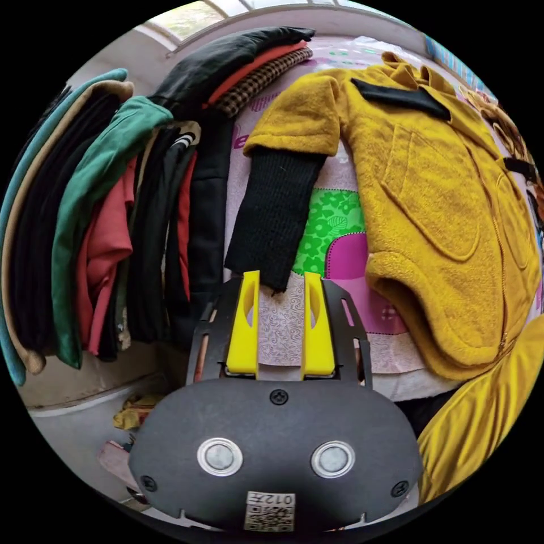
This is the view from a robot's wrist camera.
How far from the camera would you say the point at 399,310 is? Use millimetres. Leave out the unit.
171

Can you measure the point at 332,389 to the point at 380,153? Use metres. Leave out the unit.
0.307

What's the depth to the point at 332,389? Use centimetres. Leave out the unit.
4.8

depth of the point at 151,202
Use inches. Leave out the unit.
7.8

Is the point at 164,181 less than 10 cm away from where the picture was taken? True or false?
False.

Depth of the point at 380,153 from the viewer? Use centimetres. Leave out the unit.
17.4

